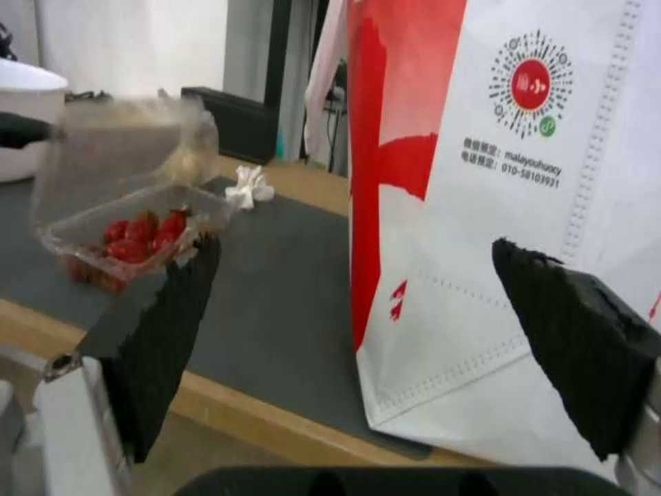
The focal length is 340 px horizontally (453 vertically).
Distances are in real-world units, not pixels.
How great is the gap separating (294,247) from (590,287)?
391mm

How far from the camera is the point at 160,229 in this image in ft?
1.166

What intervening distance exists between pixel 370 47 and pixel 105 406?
9.20 inches

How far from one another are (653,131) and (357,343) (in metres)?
0.206

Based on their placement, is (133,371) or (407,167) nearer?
(133,371)

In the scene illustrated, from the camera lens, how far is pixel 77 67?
0.914 metres

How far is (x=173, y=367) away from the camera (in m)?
0.087

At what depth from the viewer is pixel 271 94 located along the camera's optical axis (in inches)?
36.98

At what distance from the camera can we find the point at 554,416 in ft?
0.712

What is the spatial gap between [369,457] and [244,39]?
0.891m

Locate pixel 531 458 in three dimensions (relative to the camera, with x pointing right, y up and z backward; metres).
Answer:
(0.139, -0.110, -0.228)

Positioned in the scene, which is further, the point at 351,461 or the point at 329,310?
the point at 329,310

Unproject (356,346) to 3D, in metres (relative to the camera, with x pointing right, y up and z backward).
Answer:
(0.021, -0.060, -0.266)

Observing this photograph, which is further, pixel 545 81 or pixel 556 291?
pixel 545 81

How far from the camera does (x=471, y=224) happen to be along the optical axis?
0.200 meters

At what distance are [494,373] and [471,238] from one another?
0.071m

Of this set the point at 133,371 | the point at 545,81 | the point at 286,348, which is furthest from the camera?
the point at 286,348

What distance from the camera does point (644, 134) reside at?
0.181 meters

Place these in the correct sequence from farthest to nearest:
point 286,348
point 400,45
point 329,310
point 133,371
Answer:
point 329,310
point 286,348
point 400,45
point 133,371

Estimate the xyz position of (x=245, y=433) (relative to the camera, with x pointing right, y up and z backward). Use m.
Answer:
(-0.063, -0.106, -0.250)

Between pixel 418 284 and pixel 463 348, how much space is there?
0.043 metres

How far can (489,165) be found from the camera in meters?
0.194

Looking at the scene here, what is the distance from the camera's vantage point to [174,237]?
1.147 feet
